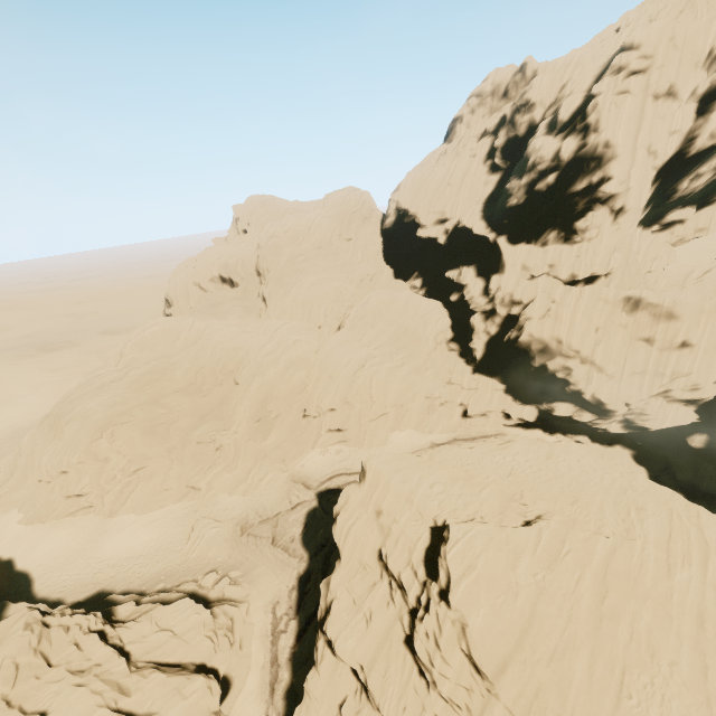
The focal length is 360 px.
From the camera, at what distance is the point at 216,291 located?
5722 centimetres

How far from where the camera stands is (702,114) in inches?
1204

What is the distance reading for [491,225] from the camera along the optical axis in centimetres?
4244

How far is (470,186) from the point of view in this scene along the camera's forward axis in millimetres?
47594

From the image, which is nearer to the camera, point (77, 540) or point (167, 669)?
point (167, 669)

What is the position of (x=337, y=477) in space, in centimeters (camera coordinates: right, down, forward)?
(-224, 1290, 3875)

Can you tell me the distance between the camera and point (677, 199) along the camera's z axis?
37.7 m

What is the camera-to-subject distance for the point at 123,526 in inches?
1359

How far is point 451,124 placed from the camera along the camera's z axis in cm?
5444

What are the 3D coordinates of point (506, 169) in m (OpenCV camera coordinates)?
(18.45, -23.46, 44.56)

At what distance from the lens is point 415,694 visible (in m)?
16.4

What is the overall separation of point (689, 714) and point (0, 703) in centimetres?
2667

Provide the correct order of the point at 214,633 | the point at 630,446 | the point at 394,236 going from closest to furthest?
the point at 214,633 < the point at 630,446 < the point at 394,236

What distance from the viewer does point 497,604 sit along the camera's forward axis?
1556 centimetres

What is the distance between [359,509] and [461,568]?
7.82 m

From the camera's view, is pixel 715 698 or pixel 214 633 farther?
pixel 214 633

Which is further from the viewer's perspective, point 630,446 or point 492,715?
point 630,446

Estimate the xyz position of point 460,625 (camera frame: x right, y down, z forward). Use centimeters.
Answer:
(440, 1152, 1540)

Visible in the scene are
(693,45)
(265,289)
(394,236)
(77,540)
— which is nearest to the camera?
(693,45)

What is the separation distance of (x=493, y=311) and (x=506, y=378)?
27.2 ft

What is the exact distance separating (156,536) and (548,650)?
3354 centimetres

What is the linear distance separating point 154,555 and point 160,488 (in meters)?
6.73

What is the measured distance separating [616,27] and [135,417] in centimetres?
7384
